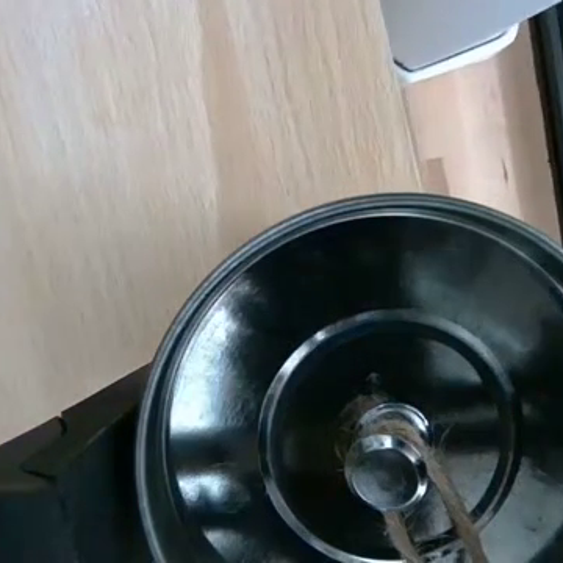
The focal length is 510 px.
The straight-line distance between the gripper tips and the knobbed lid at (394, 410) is 35 mm.
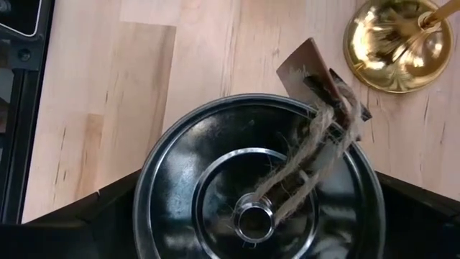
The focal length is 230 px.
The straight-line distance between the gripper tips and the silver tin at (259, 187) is 31 mm.
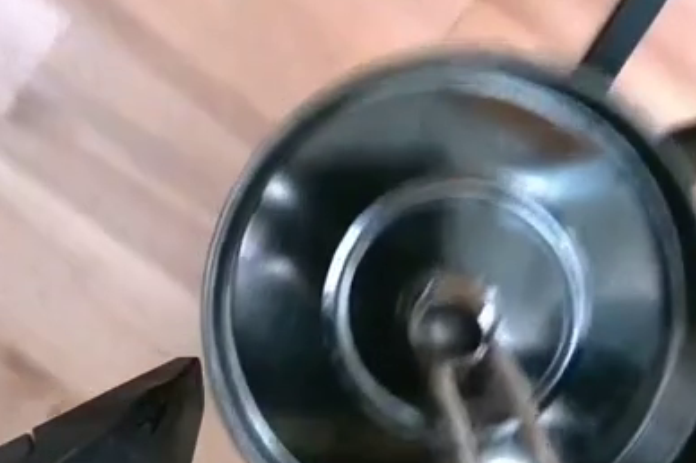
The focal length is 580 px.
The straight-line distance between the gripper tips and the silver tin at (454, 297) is 21 mm.
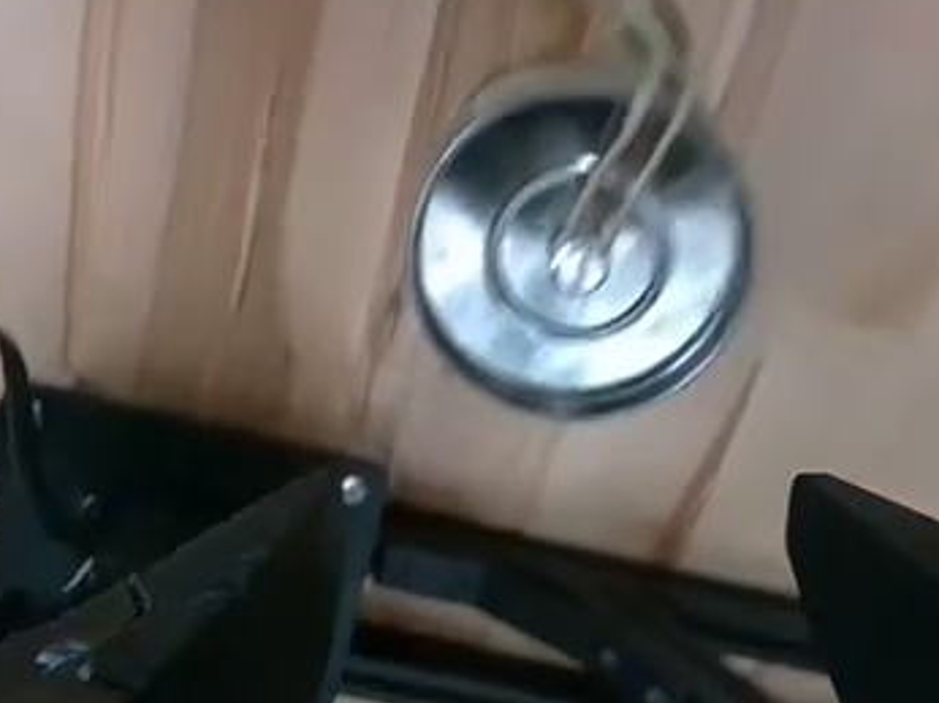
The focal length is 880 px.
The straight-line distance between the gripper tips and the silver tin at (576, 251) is 103 mm.
